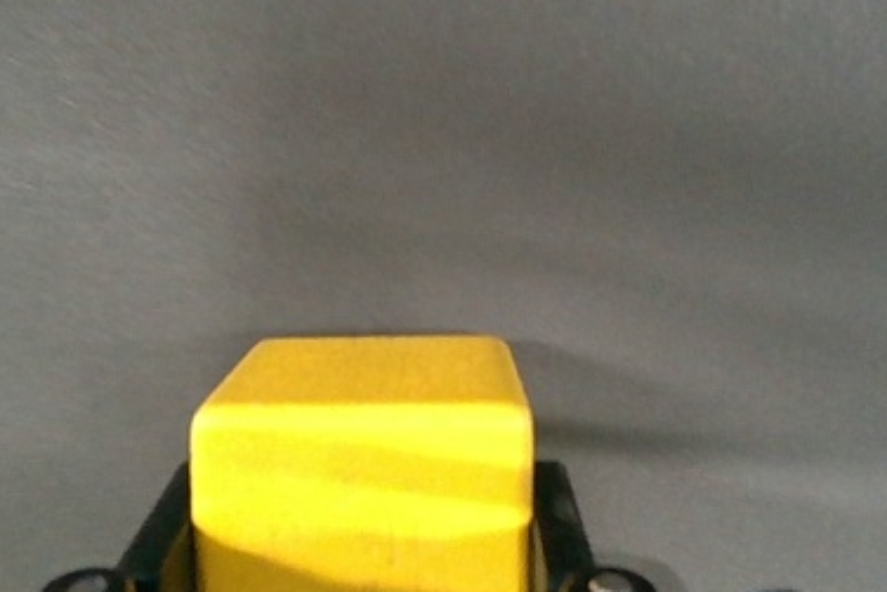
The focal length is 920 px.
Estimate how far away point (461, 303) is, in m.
0.192
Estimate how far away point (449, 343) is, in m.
0.175
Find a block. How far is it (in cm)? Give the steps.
Pixel: (359, 501)
Edges: (196, 534), (534, 534)
Size in the image = 534 - 196 = 338 px
Real size ~ 4.9 cm
Distance from the camera = focal length * real size / size in the image = 920 * 4.9 / 338 = 13.3 cm
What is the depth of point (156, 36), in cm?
19.1
